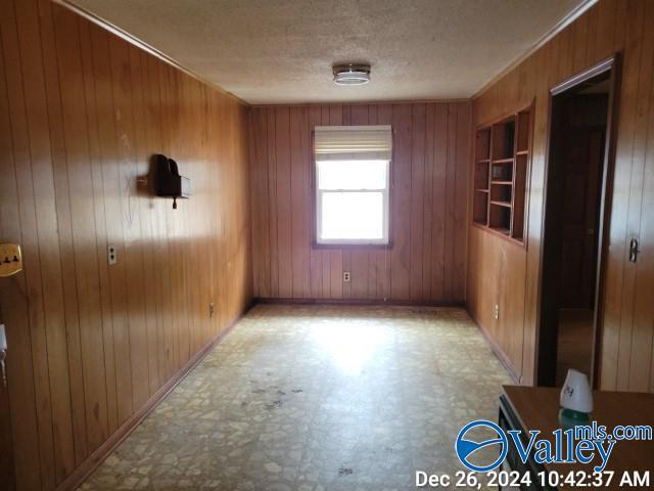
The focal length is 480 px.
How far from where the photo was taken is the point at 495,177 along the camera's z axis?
4.46 metres

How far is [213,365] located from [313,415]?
122cm

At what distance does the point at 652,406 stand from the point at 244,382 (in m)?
2.64

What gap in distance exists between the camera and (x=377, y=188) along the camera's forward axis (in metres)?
5.57

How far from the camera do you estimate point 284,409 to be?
10.2ft

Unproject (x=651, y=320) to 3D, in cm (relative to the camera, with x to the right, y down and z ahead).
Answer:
(126, 29, 187)

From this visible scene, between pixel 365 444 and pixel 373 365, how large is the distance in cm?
118

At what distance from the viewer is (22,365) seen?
2.00 meters

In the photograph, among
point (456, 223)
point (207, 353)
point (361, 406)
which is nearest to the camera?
point (361, 406)

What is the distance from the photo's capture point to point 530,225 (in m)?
3.25

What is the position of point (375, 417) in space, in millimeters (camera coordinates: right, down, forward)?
(303, 1073, 3006)

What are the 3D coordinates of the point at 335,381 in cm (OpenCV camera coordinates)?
(6, 100, 357)

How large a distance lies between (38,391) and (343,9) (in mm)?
2296

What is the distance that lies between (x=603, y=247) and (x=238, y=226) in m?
3.75

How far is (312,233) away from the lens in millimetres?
5727

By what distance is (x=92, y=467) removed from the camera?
246cm

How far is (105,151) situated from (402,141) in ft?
11.7

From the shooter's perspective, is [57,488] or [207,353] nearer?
[57,488]

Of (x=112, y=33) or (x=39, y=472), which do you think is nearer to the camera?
(x=39, y=472)

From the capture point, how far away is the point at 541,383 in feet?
10.3

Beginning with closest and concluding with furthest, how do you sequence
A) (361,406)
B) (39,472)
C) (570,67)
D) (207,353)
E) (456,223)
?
(39,472)
(570,67)
(361,406)
(207,353)
(456,223)

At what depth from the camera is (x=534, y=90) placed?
10.6 feet

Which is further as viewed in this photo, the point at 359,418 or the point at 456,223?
the point at 456,223
